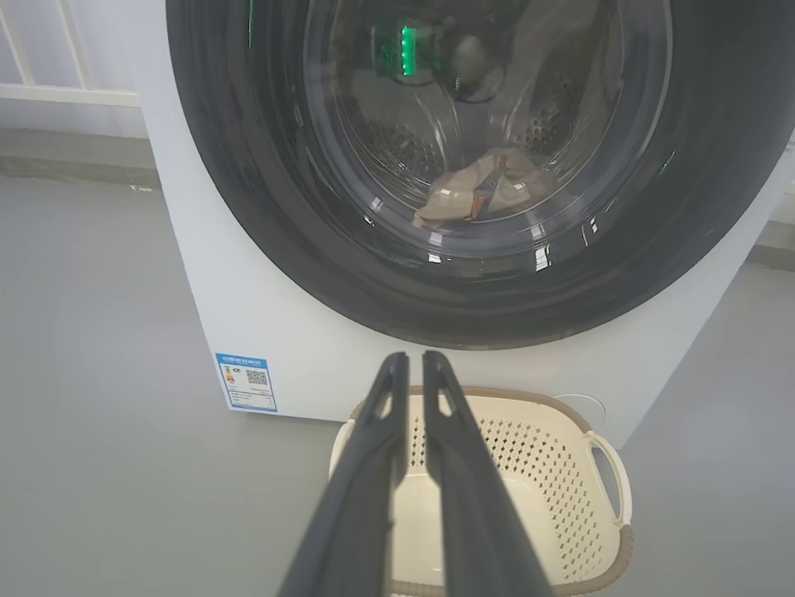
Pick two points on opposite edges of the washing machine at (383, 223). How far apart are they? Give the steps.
Physical span ≈ 59.0 cm
Endpoints: (172, 223), (764, 223)
Span in pixels = 764 − 172 = 592 px
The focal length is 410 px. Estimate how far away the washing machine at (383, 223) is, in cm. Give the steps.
Depth = focal length × physical span / span in pixels = 410 × 59.0 / 592 = 40.9 cm
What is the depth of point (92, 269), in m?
0.864
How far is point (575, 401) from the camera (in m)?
0.542
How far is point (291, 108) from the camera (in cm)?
34.2
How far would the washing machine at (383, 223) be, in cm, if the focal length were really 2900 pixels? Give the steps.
Depth = focal length × physical span / span in pixels = 2900 × 59.0 / 592 = 289.0 cm
